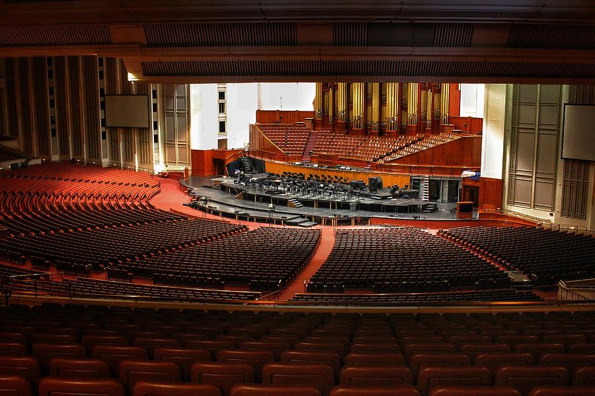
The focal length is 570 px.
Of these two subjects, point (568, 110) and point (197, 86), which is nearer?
point (568, 110)

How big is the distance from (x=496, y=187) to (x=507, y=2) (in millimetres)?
15749

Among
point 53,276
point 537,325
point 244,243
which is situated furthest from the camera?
point 244,243

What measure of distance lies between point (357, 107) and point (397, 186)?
7.28 metres

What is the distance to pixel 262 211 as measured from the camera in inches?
1001

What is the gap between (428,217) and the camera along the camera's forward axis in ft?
78.5

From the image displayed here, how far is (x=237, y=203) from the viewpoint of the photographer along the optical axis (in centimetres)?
2672

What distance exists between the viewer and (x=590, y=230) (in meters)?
20.7

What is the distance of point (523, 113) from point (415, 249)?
31.2 feet

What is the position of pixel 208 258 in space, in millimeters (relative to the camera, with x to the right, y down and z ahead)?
(-2397, 1631, 15375)

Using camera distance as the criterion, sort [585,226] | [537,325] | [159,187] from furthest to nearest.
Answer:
[159,187]
[585,226]
[537,325]

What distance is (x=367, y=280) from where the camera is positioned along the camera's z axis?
43.3 feet

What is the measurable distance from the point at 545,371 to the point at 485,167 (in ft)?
72.1

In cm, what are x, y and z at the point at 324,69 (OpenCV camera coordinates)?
(57, -266, 1178)

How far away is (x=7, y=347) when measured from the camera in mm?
4254

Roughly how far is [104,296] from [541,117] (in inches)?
732

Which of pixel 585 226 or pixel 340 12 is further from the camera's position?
pixel 585 226

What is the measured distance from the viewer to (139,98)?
3375cm

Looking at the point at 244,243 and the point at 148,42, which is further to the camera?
the point at 244,243

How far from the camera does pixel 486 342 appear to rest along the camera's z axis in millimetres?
5480

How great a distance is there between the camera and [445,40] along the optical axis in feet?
35.0

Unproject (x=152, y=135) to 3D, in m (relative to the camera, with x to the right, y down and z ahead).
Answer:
(-8.74, -3.76, 34.34)

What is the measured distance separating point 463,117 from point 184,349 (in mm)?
27635
